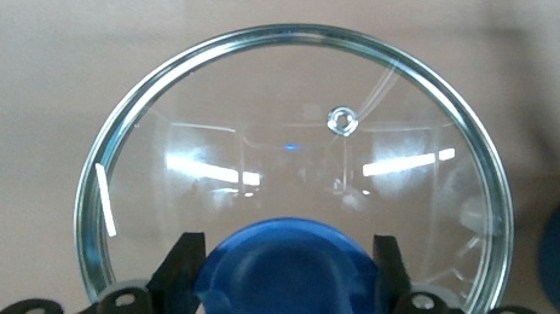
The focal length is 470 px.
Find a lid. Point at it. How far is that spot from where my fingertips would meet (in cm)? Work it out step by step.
Where the fingertips would meet: pixel (287, 274), depth ≈ 16.4 cm
Lid: pixel (315, 122), depth ≈ 35.2 cm
Ahead = object depth - fingertip depth = 35.2 - 16.4 = 18.8 cm
Right of the fingertips ≈ 0.9 cm
Down from the fingertips ≈ -4.3 cm
Total distance = √(ahead² + right² + down²) = √(18.8² + 0.9² + (-4.3)²) = 19.3 cm
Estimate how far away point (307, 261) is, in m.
0.144
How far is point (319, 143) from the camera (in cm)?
33.9
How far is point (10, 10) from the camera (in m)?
0.384
